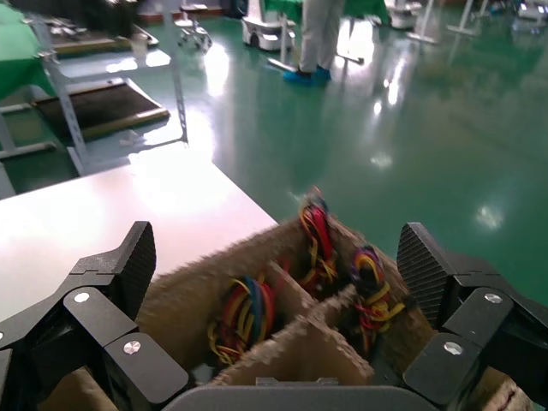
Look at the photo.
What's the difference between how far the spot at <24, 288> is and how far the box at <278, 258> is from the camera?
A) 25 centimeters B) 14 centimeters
A
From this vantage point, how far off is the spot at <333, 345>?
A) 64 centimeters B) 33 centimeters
B
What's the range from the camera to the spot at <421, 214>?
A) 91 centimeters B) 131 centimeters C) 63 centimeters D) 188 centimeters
D
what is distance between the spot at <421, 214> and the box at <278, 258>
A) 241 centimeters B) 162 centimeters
B
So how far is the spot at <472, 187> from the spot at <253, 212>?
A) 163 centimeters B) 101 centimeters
A
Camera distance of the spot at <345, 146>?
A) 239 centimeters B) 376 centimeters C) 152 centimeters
A
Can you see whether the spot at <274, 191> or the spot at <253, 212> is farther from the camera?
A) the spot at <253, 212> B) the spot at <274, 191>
B
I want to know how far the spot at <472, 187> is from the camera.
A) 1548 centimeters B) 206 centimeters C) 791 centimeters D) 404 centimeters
B
